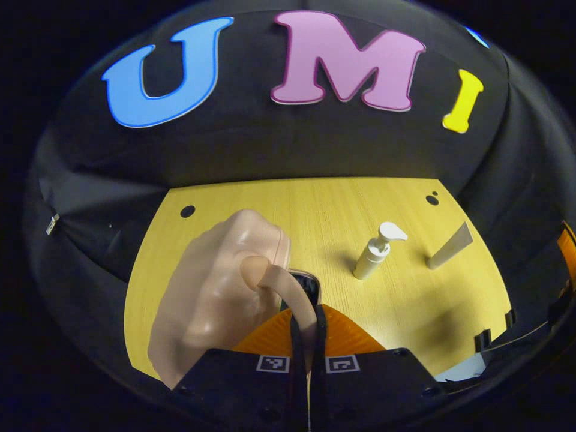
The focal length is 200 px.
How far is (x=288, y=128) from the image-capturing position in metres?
0.445

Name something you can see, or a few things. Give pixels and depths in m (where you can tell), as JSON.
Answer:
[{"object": "white tube", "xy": [450, 246], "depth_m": 0.322}, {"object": "yellow table", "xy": [316, 209], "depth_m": 0.556}, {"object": "white pump bottle", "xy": [375, 252], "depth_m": 0.320}, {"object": "pink suitcase", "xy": [208, 293]}]

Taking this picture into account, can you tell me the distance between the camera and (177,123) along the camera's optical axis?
1.240 feet

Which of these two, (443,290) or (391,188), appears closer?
(443,290)

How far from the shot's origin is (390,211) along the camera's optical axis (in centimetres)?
54.4

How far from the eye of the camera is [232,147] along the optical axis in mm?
484

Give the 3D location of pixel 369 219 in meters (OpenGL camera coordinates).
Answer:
(0.233, -0.012, -0.527)

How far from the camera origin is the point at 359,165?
0.577m

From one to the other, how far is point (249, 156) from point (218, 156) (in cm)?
9.2

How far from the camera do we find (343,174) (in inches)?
24.31

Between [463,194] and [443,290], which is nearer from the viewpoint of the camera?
[443,290]

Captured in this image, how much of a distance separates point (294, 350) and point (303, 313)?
0.035 meters

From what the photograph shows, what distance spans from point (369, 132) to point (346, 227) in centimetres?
30.8

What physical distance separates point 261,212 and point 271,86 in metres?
0.378

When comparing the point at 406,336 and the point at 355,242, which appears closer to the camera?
the point at 406,336

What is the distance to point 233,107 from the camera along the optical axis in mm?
372

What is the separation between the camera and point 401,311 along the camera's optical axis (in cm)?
33.8

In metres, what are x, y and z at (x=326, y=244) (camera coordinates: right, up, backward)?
(0.095, -0.082, -0.479)
